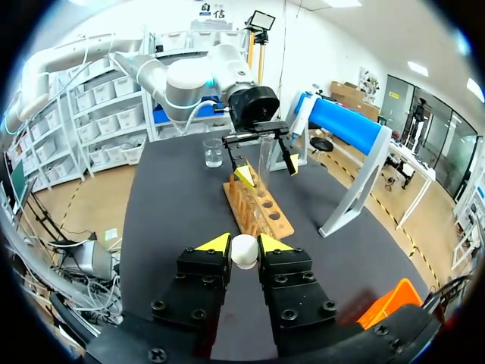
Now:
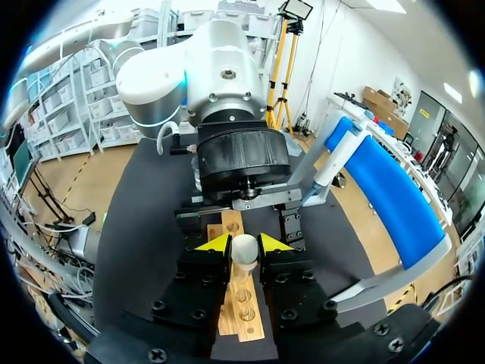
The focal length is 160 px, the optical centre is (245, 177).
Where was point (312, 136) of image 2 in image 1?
hidden
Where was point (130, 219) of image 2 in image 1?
[154, 195]
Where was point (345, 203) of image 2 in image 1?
hidden
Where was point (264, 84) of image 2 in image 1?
hidden
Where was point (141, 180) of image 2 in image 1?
[157, 169]
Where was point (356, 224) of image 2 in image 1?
hidden
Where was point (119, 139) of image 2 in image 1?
[109, 162]
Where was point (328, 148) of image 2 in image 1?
[297, 114]
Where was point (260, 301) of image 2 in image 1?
hidden
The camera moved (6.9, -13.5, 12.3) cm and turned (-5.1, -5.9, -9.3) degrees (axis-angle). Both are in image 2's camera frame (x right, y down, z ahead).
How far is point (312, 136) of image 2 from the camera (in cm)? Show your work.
Match in image 1: hidden, so can't triangulate
Depth by eye ≈ 250.1 cm
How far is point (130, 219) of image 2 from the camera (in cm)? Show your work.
Match in image 1: (154, 195)
Lens distortion: too large to triangulate
Depth by eye ≈ 32.4 cm
